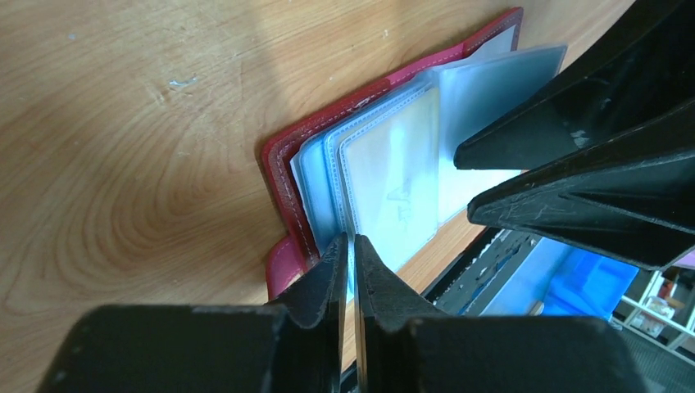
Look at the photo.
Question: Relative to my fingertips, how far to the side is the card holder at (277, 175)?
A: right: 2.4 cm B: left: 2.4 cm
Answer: B

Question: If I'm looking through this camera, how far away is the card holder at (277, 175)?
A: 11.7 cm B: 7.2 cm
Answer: A

